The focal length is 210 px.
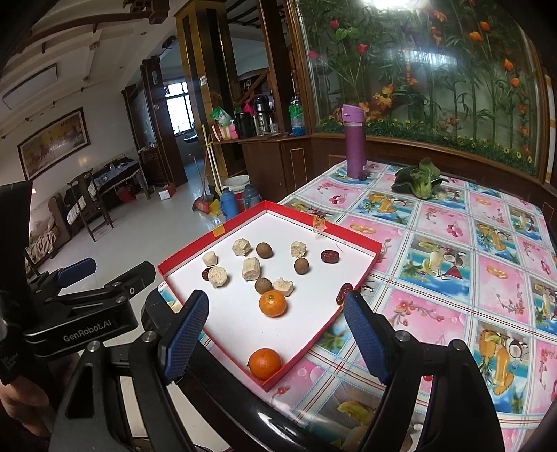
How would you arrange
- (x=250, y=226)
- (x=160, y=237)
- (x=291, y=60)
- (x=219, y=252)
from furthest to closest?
(x=160, y=237), (x=291, y=60), (x=250, y=226), (x=219, y=252)

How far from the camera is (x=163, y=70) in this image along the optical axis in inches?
124.00

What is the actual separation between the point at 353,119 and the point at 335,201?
0.24 m

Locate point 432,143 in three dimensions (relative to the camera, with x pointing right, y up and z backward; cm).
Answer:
(97.3, 57.5, -97.7)

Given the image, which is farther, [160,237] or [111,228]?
[111,228]

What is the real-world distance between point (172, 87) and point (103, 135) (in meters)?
2.13

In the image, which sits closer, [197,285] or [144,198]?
[197,285]

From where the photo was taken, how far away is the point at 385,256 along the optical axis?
1.028 ft

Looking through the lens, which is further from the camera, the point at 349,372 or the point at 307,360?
the point at 307,360

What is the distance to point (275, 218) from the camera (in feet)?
1.44

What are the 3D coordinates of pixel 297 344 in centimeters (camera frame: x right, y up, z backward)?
(2.4, -12.2, -21.7)

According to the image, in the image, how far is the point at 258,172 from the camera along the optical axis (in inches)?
69.90

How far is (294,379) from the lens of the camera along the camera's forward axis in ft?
0.61

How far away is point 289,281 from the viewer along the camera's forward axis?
0.28m

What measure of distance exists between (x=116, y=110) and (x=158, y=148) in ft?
6.26

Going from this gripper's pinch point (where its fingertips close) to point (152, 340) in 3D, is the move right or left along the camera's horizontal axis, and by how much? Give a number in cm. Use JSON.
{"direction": "left", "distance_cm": 5.1}

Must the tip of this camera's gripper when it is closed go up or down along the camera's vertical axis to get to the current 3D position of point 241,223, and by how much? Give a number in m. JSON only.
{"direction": "up", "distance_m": 0.061}

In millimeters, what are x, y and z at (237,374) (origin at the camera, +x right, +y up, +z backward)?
(-42, -151, -195)

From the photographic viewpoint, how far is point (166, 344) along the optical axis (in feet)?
0.22

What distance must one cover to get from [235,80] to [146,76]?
78.73 inches

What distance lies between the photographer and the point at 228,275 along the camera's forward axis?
31.9 cm

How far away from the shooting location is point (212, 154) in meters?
2.03

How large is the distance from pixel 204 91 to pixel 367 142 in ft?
5.26

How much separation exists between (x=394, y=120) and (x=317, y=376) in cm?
146.2

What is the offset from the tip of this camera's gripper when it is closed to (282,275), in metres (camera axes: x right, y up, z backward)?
(0.008, -0.021, -0.177)

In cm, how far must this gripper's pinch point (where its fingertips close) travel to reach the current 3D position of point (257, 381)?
10.6

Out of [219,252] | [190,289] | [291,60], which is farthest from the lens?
[291,60]
